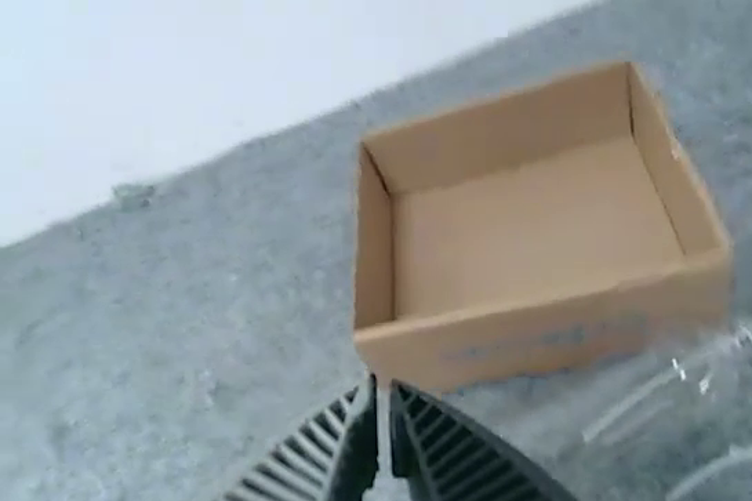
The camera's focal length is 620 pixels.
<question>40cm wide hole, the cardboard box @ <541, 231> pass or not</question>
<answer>yes</answer>
